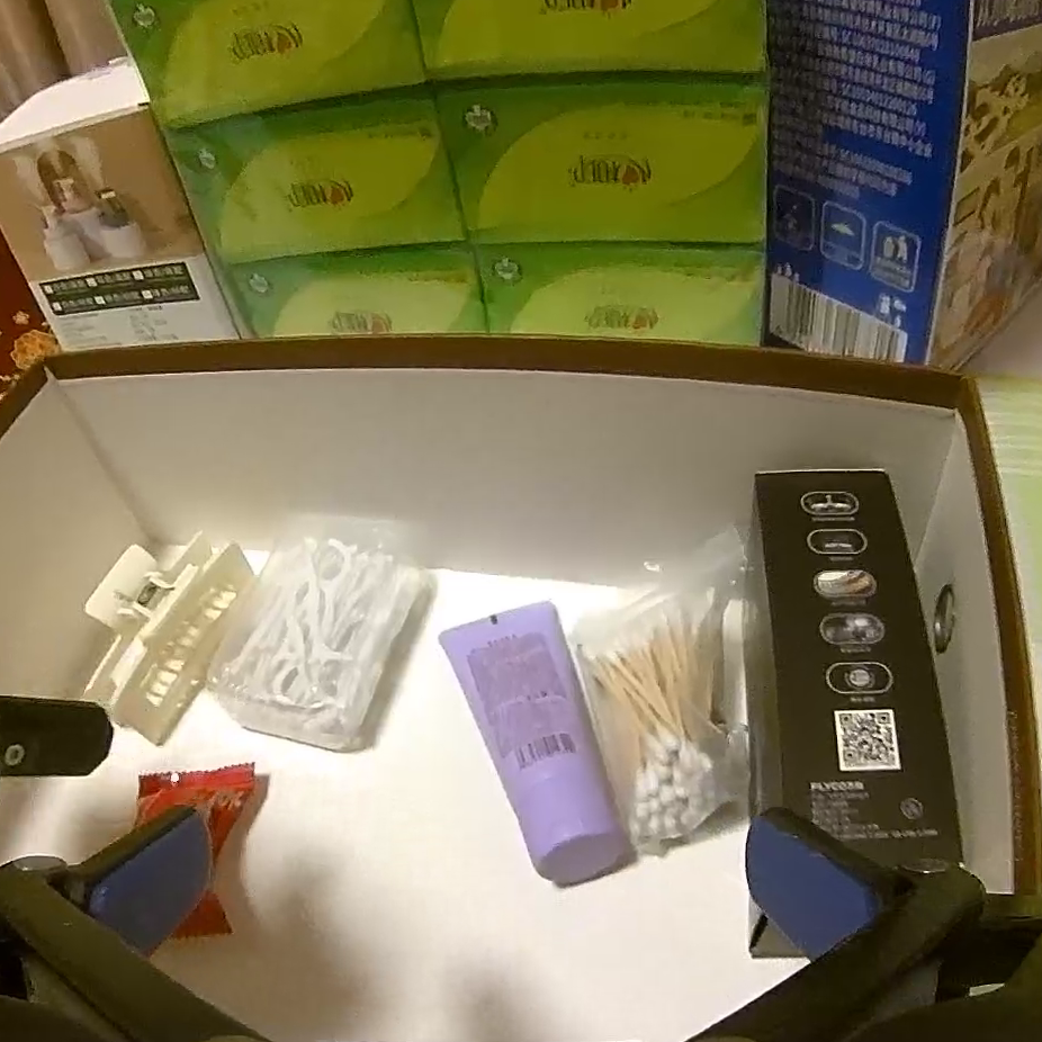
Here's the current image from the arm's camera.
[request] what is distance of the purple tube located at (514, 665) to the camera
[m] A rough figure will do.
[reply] I'd estimate 0.30 m.
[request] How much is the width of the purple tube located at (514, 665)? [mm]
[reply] Maybe 33 mm.
